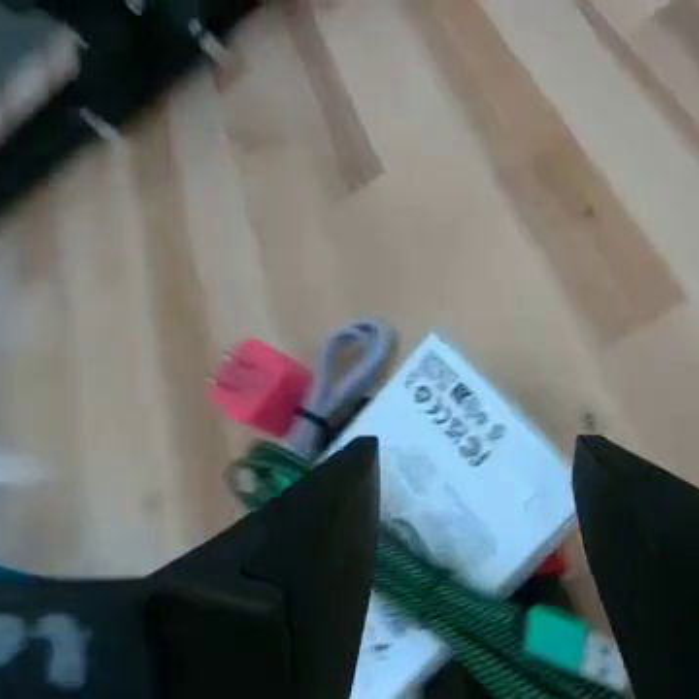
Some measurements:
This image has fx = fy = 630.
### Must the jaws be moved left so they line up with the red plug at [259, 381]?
Yes

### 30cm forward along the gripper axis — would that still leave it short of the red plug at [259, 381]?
No

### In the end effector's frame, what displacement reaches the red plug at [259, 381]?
8.3cm to the left; 4.9cm down; 15.8cm forward

